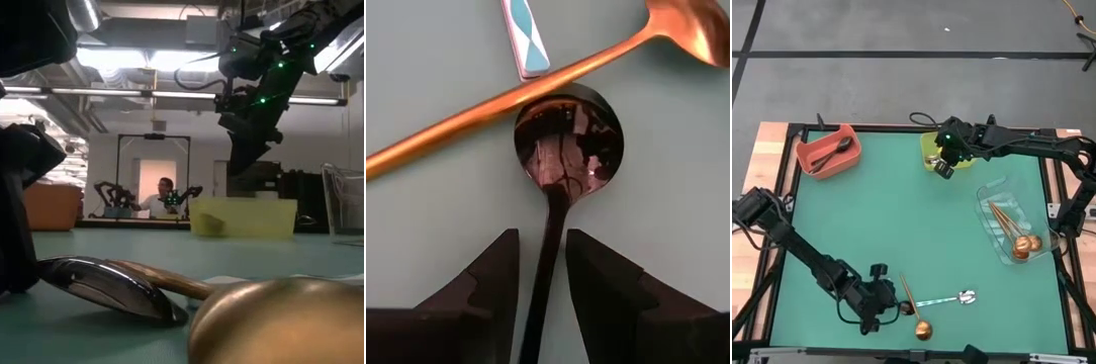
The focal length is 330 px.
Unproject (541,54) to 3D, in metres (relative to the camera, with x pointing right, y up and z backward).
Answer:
(-0.003, 0.049, -0.126)

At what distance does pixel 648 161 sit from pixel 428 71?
0.086 metres

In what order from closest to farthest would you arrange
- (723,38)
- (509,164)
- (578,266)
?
1. (578,266)
2. (509,164)
3. (723,38)

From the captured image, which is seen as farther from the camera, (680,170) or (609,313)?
(680,170)

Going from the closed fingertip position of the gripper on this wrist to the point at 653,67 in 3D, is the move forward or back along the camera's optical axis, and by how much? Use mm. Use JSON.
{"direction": "forward", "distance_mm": 27}

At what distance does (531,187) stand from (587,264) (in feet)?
0.121

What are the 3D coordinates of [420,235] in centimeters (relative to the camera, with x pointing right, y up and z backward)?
(-4.0, -1.7, -9.9)

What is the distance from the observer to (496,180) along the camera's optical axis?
109mm

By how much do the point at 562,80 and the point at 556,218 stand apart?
0.162 feet

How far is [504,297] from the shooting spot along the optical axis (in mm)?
65

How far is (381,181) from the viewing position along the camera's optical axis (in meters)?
0.101

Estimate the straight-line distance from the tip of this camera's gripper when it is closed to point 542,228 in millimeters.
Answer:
5

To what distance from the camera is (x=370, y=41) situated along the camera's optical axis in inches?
4.52

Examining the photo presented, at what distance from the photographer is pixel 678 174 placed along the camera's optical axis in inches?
4.86

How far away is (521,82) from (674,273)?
0.086 meters

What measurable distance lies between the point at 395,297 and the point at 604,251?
0.062 meters

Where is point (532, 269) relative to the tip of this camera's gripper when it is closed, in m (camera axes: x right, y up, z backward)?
(-0.003, -0.008, 0.007)

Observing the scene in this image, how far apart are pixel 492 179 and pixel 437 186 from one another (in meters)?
0.018

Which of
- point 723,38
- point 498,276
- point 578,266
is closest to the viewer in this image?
point 498,276

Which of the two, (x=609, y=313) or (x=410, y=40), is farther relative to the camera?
(x=410, y=40)

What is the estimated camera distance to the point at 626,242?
112 mm

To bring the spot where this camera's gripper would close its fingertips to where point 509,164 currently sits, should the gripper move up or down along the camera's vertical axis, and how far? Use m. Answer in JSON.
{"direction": "up", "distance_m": 0.026}

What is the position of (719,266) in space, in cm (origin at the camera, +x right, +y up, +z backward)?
(5.7, -2.8, -11.6)

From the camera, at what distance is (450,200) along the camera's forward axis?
0.104m

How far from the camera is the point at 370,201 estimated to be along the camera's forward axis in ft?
0.322

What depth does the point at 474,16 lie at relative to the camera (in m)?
0.127

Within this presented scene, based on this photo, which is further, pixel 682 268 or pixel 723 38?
pixel 723 38
